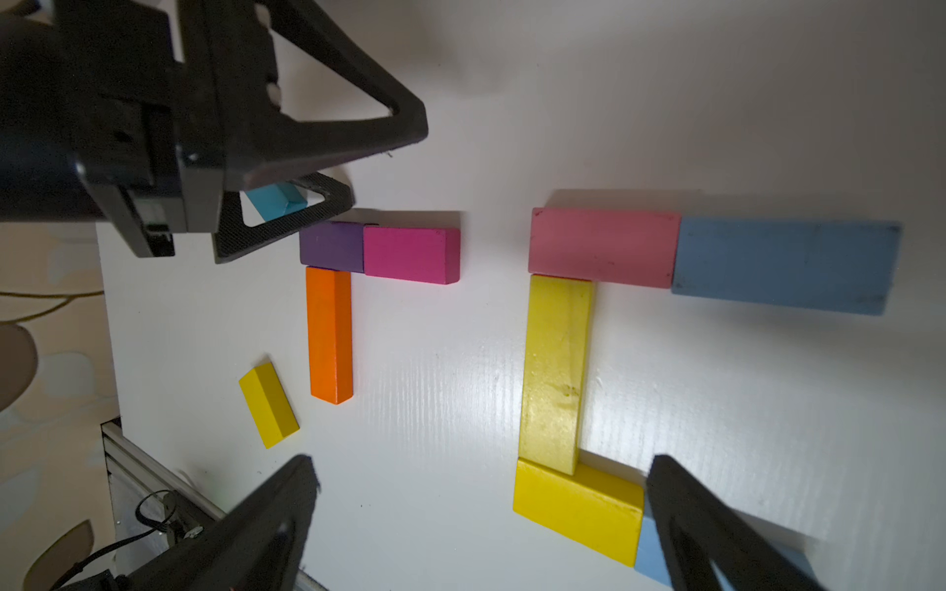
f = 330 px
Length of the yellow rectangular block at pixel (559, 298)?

8.8 cm

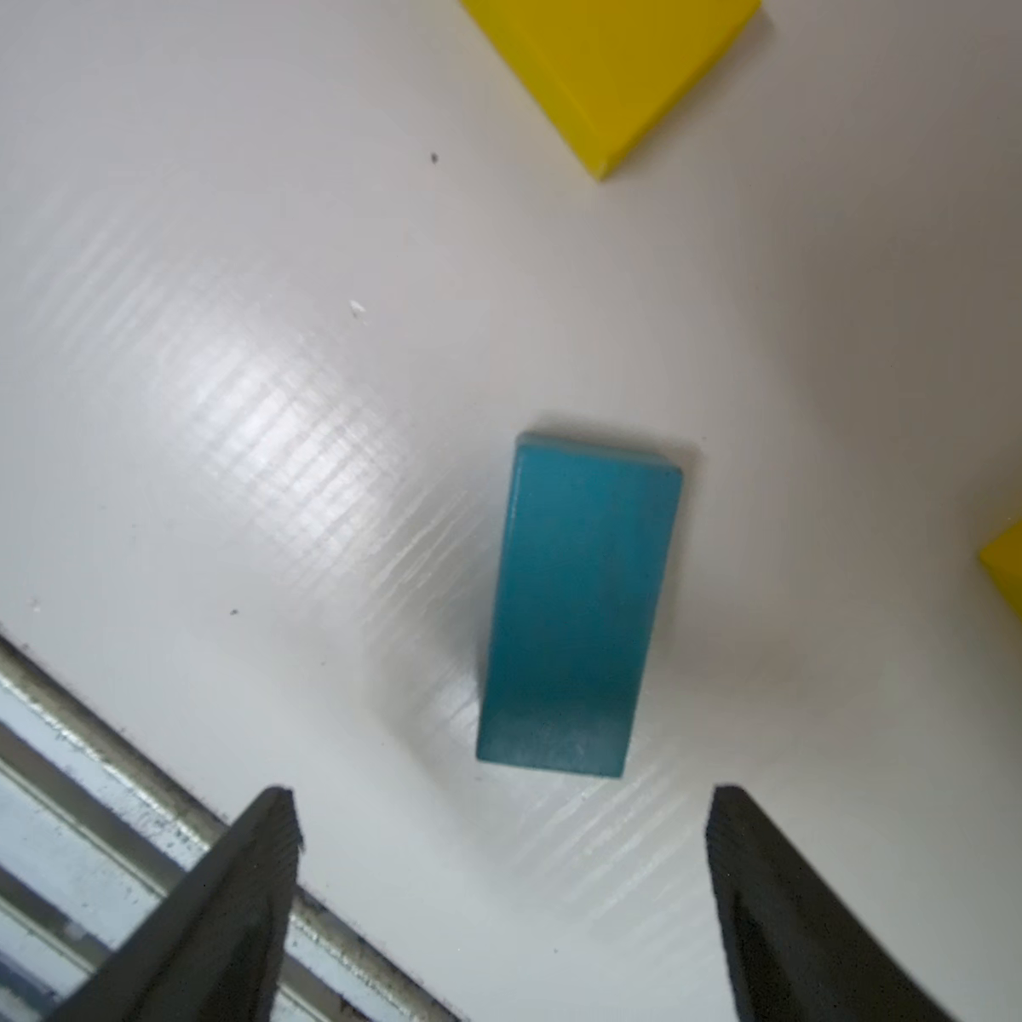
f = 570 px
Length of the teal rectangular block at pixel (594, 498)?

6.3 cm

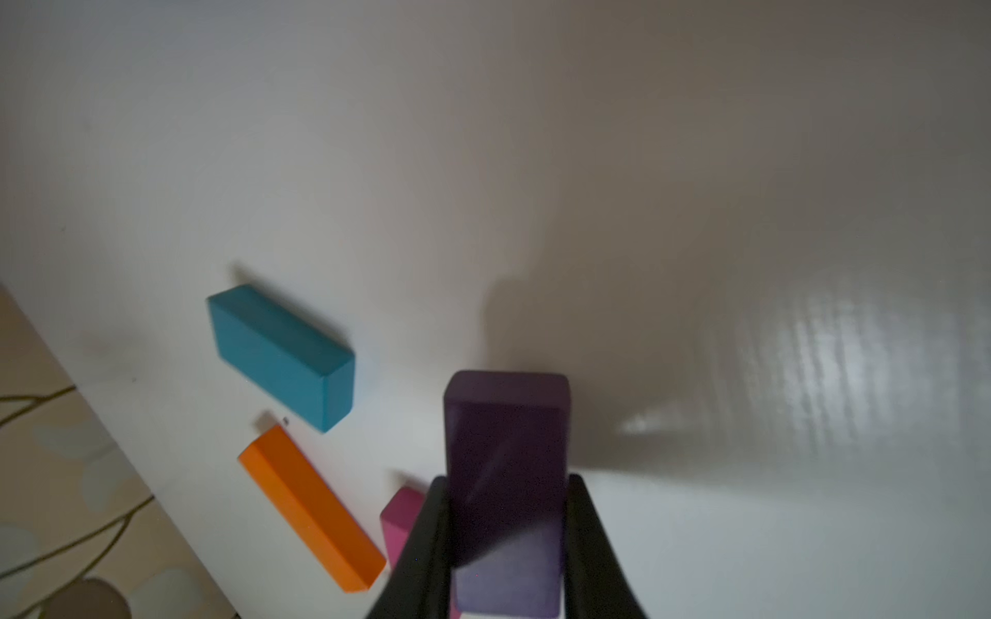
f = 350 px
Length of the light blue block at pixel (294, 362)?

6.5 cm

